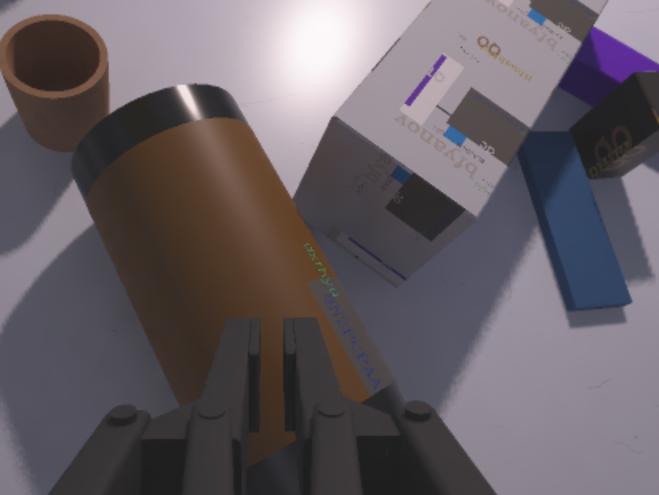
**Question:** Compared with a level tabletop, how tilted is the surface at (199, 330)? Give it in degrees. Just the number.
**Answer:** 41

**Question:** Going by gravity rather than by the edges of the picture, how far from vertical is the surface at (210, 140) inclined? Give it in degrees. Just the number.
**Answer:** 77

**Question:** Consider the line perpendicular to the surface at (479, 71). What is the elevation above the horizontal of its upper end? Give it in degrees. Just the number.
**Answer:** 90

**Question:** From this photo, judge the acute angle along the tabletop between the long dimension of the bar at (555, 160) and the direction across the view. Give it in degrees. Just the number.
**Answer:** 80

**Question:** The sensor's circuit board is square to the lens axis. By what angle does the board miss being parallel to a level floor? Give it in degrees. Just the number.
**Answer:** 27

